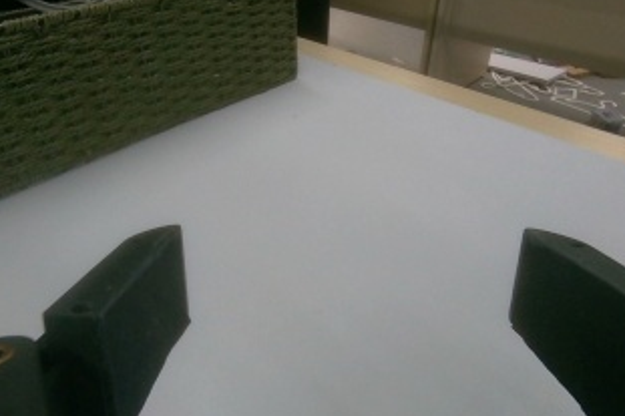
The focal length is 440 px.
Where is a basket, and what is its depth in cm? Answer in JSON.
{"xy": [21, 95], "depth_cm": 32.0}
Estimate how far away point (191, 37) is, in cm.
40.0
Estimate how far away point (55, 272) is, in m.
0.279
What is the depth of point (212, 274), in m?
0.278
